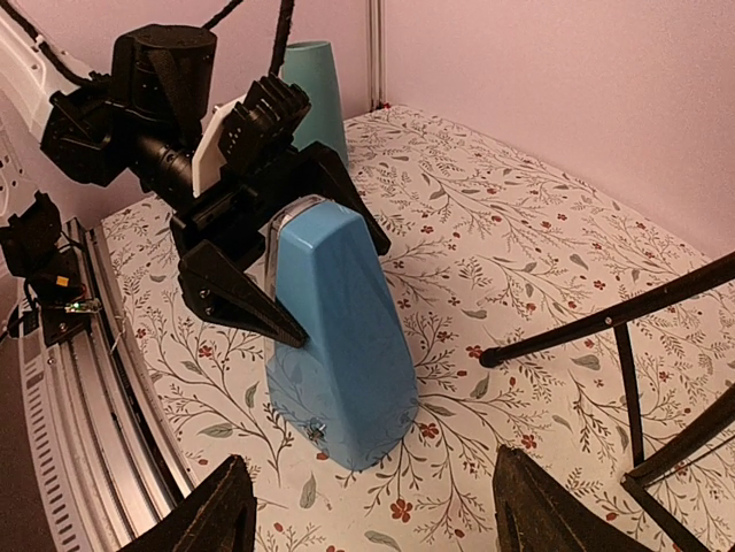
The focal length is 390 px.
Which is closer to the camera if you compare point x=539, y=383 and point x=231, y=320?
point x=231, y=320
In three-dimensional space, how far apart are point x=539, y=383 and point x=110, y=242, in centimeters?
61.4
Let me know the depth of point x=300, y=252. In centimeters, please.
18.9
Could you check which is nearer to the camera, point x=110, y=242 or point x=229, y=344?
point x=229, y=344
